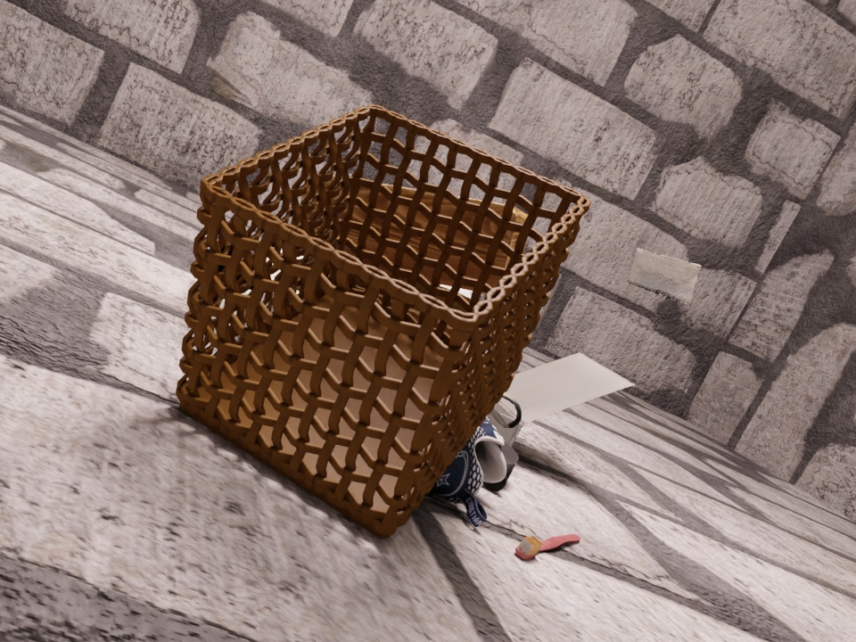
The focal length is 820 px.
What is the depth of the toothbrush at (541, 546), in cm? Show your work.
Edge pixels: (516, 556), (577, 535)
Physical span across the view ~ 6.4 cm
Apparent span = sqrt((577 - 516)**2 + (556 - 535)**2) = 65 px
Distance = focal length * physical span / apparent span = 820 * 6.4 / 65 = 80.7 cm
